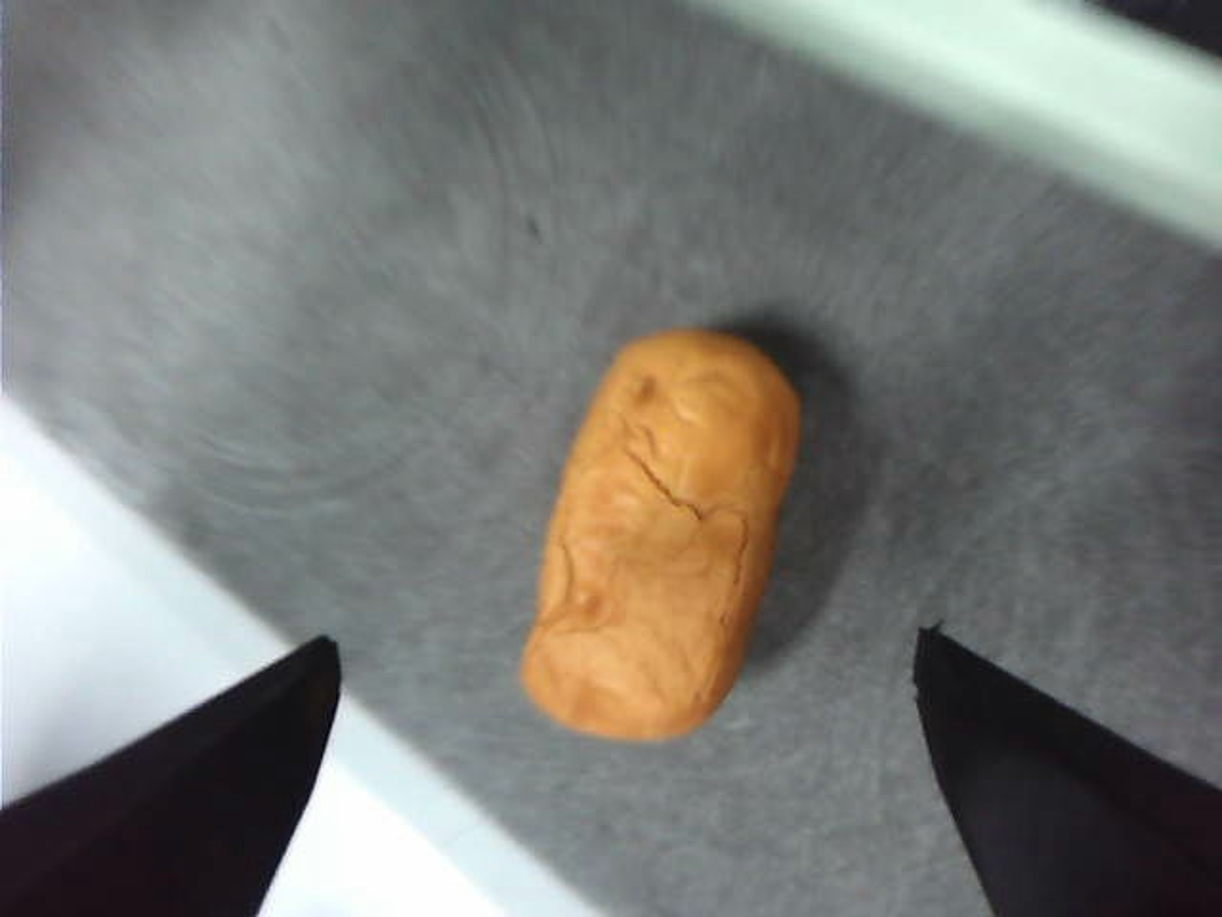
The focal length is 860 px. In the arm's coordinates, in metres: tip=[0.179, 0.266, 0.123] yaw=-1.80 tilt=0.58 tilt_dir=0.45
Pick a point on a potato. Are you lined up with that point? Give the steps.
Potato: at (663, 533)
Spot straight below the gripper: (728, 622)
Error right in the picture: about -0.011 m
Error up in the picture: about 0.018 m
Picture right, in the arm's axes = (cos(yaw), sin(yaw)) = (cos(-1.80), sin(-1.80)) = (-0.227, -0.974)
Picture up, in the arm's axes = (-sin(yaw), cos(yaw)) = (0.974, -0.227)
Move = error right * picture right + error up * picture up = -0.011 * (-0.227, -0.974) + 0.018 * (0.974, -0.227) = (0.020, 0.007) m
Goal = tip + move = (0.179, 0.266) + (0.020, 0.007) = (0.199, 0.273) m
Length of the move = sqrt(0.020^2 + 0.007^2) = 0.021 m
Lined up (within 0.02 m)? 0.021 >= 0.02, so no
